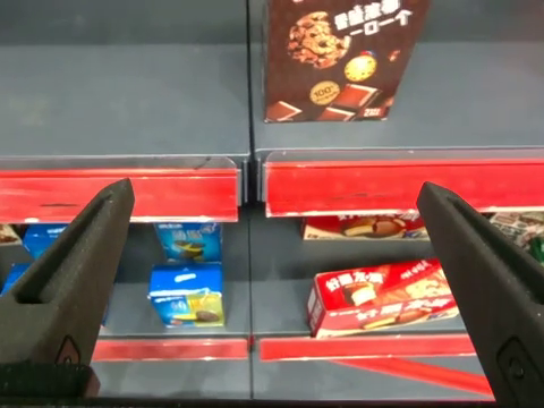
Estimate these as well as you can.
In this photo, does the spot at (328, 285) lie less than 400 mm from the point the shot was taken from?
No.
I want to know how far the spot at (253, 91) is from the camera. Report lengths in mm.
289
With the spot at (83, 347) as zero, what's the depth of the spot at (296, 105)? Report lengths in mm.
170
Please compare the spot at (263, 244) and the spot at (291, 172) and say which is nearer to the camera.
spot at (291, 172)
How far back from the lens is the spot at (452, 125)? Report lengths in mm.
269
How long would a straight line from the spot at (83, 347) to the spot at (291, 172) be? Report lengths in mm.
182
